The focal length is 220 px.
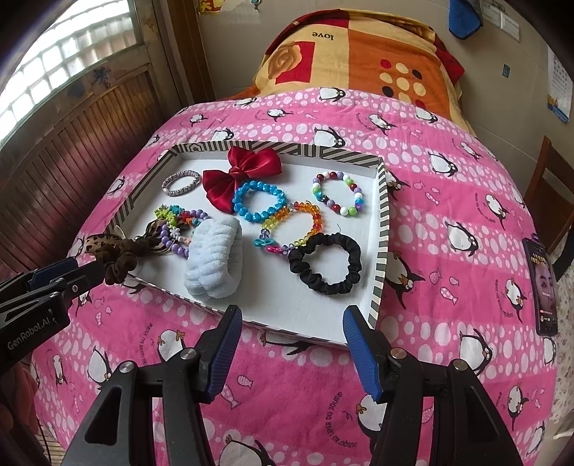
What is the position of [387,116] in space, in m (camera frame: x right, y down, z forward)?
(0.182, -0.257, 0.323)

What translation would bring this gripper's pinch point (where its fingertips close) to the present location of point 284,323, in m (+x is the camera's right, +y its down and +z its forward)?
(-0.005, 0.024, 0.056)

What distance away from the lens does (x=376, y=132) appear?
0.312m

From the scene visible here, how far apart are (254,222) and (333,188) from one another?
10.7cm

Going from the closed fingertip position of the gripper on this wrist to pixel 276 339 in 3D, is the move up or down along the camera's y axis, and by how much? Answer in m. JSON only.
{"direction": "down", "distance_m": 0.036}

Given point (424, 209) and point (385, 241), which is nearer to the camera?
point (385, 241)

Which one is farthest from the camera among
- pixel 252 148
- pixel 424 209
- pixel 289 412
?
pixel 252 148

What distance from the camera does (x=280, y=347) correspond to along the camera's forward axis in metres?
0.176

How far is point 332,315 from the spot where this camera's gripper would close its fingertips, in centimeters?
7.1

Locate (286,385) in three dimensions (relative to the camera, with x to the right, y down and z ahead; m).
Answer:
(-0.002, 0.107, 0.159)

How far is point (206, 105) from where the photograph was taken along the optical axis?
42.4cm

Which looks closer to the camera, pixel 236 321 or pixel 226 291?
pixel 236 321

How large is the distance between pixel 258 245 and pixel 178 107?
2.315 feet

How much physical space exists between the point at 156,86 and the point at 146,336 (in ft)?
2.309

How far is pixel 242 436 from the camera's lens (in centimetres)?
13.5

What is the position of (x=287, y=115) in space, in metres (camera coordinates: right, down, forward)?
(-0.003, -0.259, 0.353)

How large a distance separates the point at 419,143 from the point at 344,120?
0.451 feet

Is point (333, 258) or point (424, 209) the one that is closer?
point (333, 258)

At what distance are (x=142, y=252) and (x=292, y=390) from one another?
0.691 ft

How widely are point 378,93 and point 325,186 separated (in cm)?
29.9

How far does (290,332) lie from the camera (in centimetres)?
14.7

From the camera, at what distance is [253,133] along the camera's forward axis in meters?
0.342

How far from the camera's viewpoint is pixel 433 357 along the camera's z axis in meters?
0.155

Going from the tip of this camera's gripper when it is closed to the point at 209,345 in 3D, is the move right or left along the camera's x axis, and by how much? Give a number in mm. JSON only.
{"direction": "left", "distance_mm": 34}

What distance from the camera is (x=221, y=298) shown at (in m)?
0.197

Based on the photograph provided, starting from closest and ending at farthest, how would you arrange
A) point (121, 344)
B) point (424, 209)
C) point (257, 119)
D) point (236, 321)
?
point (236, 321), point (121, 344), point (424, 209), point (257, 119)

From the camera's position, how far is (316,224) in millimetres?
231
